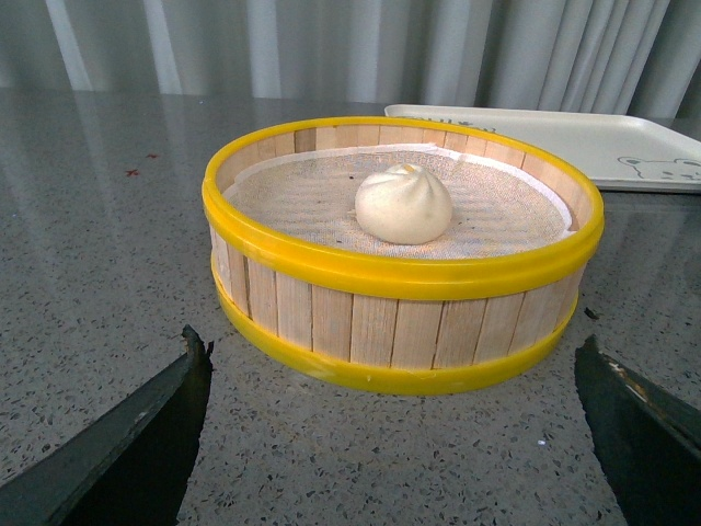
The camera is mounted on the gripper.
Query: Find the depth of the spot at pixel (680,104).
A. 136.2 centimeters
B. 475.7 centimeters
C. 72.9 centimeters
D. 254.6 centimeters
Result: C.
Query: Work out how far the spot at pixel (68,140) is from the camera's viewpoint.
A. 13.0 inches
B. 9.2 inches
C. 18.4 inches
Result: C.
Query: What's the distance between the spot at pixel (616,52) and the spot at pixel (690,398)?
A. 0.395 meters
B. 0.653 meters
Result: B.
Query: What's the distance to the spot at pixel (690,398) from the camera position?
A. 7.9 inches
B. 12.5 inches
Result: A.
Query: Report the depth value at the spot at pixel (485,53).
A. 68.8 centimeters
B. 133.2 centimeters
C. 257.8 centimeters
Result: A.
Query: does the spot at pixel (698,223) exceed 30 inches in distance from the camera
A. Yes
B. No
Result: B.
